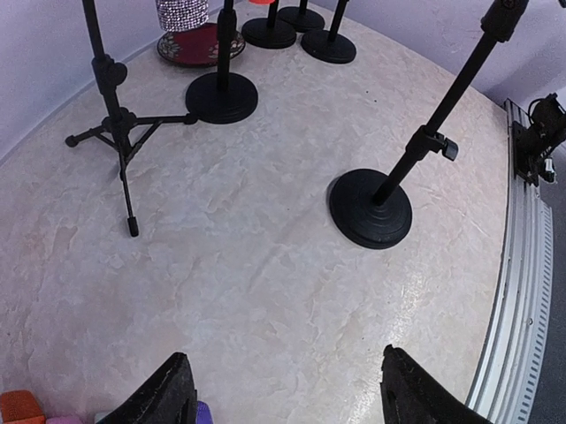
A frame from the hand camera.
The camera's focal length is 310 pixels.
**Question:** What left-right and up-down translation of the end effector aligns it with the tripod at (110, 72), leaving depth alone (inches)? Use signs: + is left and down.
**Answer:** 6.2, -3.9

**Question:** How far must I translate sideways so my jaws align with the stand at (368, 202) (inches)? Count left as positive.
**Answer:** -4.1

**Question:** What's the forward offset of the tripod at (110, 72) from the fingertips along the tool axis (inches)?
**Answer:** 8.1

**Question:** By how much should the gripper move forward to bring its tips level with the stand at (368, 202) (inches)?
**Answer:** 11.1

